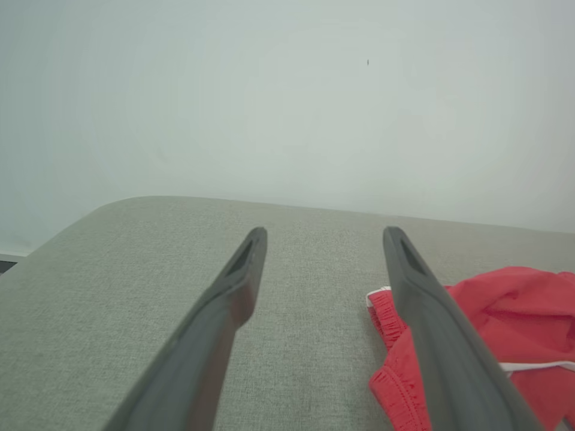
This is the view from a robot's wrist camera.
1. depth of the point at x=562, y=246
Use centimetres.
~42 cm.
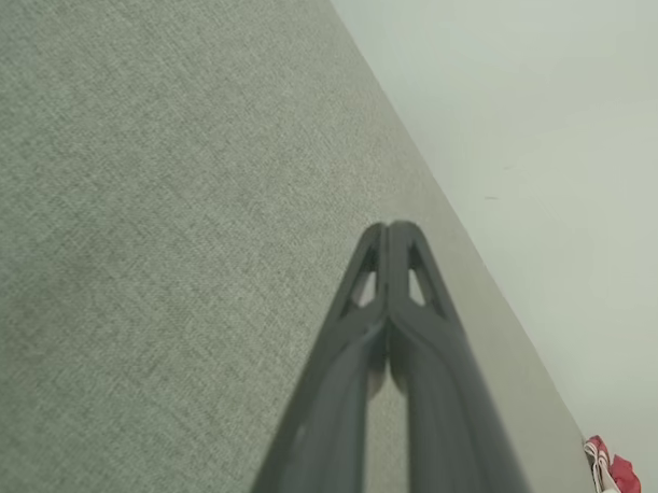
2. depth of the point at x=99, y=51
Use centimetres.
~21 cm.
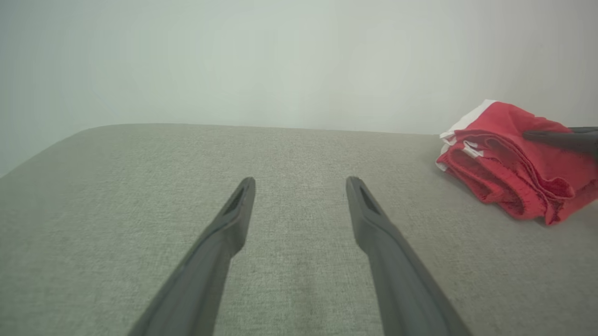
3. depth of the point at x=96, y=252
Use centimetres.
~17 cm.
